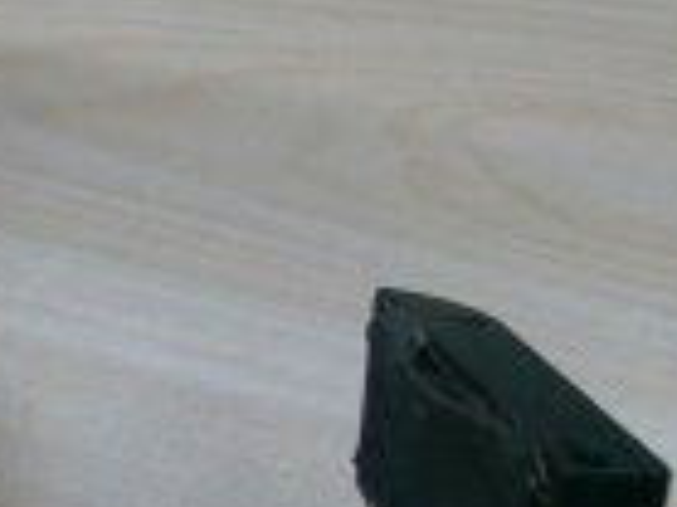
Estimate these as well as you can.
(1) What's the camera depth reading for the surface at (255, 304)?
Solution: The depth at the surface at (255, 304) is 19.0 cm.
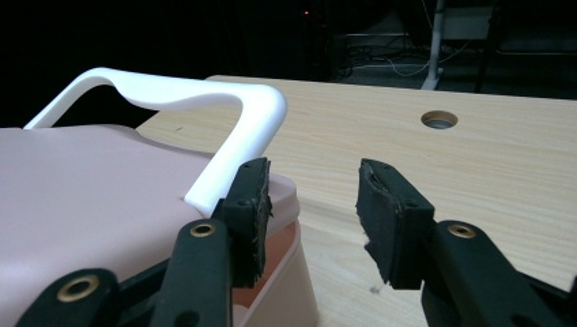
(2) What's the camera depth reading for the surface at (210, 184)?
Solution: The depth at the surface at (210, 184) is 10.5 cm.
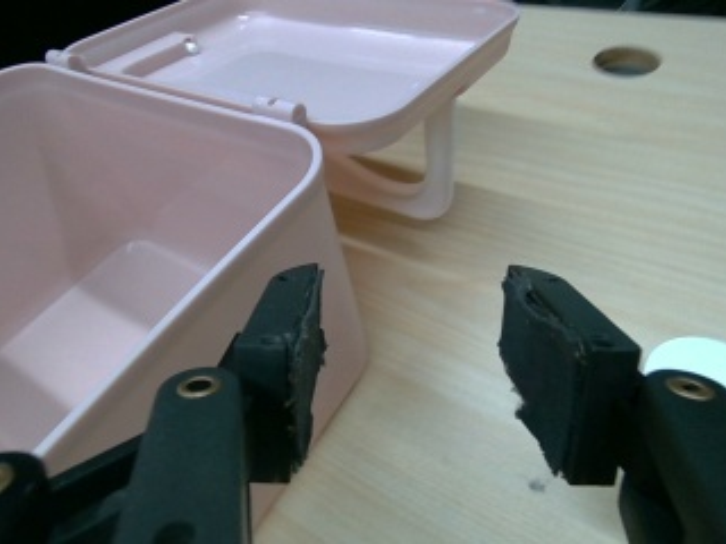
(3) What's the camera depth reading for the surface at (645, 60)?
Solution: The depth at the surface at (645, 60) is 39.0 cm.
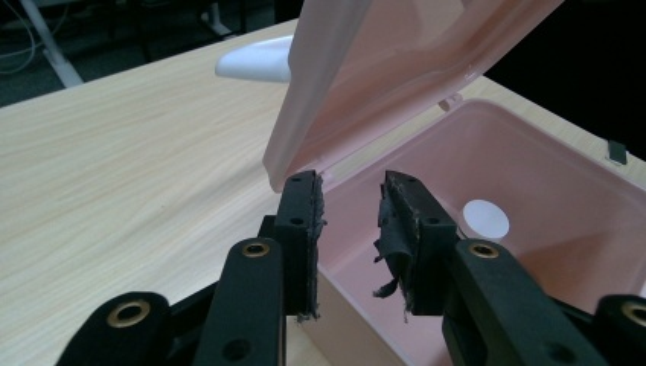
(4) What's the camera depth reading for the surface at (610, 191)?
Solution: The depth at the surface at (610, 191) is 23.9 cm.
